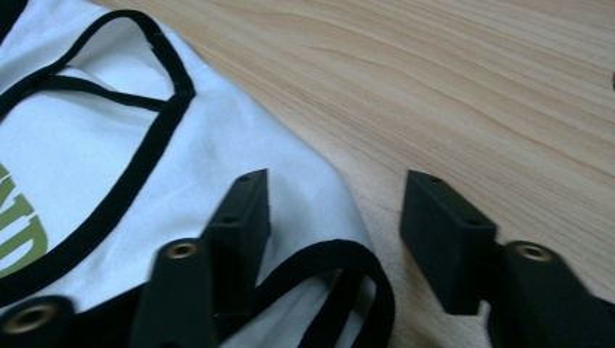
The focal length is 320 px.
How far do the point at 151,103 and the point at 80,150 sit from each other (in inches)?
1.48

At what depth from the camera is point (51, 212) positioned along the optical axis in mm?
127

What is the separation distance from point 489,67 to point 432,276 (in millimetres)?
113

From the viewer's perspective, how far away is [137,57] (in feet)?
0.571

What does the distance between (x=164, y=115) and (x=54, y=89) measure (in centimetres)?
8.2

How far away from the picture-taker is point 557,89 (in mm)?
133

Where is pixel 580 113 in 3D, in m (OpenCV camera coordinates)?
(0.110, -0.024, 0.125)

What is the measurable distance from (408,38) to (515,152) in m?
0.079

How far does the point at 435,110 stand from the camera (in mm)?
135

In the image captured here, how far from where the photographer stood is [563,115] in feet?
0.413

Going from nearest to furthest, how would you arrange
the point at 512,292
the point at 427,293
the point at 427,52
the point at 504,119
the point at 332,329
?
1. the point at 512,292
2. the point at 332,329
3. the point at 427,293
4. the point at 504,119
5. the point at 427,52

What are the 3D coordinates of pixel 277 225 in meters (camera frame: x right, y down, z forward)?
(-0.009, 0.016, 0.095)

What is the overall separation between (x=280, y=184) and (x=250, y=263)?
0.111 ft

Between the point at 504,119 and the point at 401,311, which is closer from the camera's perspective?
the point at 401,311

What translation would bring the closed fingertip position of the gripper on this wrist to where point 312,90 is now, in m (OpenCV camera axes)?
(-0.006, -0.046, 0.037)

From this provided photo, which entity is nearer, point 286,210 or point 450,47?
point 286,210

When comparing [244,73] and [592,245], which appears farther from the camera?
[244,73]

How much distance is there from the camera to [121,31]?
183 mm

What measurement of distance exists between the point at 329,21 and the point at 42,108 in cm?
15.7

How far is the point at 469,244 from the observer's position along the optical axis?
6.6 cm

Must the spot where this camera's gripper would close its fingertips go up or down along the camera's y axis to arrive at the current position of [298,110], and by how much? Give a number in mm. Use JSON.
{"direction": "up", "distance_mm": 35}

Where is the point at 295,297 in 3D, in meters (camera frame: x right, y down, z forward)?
(-0.003, 0.033, 0.083)

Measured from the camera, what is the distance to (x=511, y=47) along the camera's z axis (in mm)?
149

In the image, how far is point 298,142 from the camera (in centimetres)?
12.8

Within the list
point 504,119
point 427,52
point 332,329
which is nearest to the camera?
point 332,329

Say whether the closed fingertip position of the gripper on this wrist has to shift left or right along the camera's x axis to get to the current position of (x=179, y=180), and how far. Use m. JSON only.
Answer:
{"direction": "left", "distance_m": 0.051}

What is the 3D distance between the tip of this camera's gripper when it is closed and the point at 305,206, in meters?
0.020
